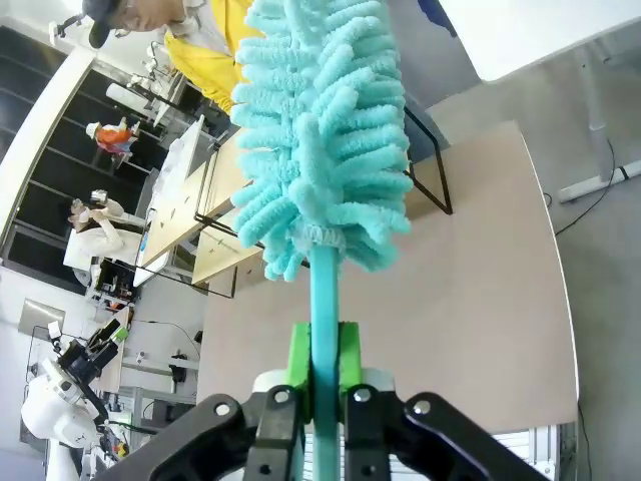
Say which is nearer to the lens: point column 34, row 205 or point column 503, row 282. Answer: point column 503, row 282
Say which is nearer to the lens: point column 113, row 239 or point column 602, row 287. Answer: point column 602, row 287
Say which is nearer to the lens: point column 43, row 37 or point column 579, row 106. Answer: point column 579, row 106
